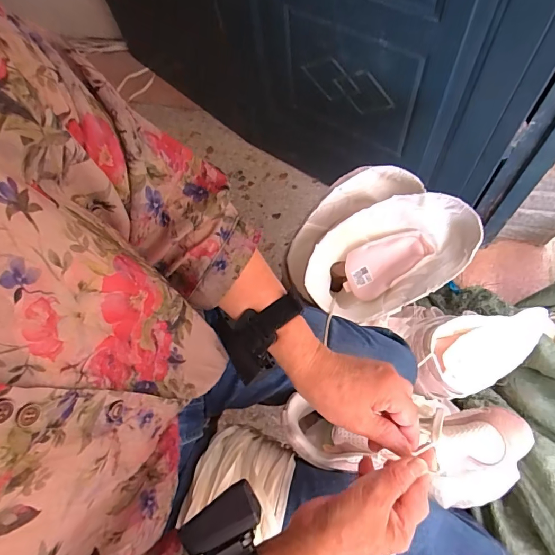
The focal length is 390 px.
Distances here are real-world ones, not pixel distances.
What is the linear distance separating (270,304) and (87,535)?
197 mm

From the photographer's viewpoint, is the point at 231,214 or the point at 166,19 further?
the point at 166,19

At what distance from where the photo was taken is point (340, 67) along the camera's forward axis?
73.2 cm

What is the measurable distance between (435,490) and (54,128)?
21.38 inches

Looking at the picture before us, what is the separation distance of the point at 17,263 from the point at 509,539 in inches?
30.31

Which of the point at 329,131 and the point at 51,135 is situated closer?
the point at 51,135

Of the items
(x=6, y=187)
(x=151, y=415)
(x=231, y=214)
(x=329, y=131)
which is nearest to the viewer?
(x=6, y=187)

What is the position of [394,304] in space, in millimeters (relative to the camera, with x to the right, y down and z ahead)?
(151, 35, 507)

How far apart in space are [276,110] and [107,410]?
915 millimetres

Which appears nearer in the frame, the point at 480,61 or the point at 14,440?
the point at 14,440

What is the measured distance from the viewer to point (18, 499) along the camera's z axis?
185mm

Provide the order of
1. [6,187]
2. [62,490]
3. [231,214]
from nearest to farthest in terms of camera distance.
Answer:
[6,187] < [62,490] < [231,214]

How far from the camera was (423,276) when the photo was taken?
509 mm

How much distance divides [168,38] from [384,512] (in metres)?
1.201

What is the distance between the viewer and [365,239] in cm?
56.7

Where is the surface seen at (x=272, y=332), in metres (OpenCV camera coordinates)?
(-0.004, 0.045, 0.322)

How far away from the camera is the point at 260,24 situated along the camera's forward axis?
32.56 inches

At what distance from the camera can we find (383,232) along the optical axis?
1.821ft

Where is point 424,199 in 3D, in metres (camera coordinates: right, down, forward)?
(0.198, -0.105, 0.527)

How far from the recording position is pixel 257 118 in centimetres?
108.5

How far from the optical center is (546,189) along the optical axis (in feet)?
2.598

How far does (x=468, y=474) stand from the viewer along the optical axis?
55.4cm

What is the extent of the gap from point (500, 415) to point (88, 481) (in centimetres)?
37.3
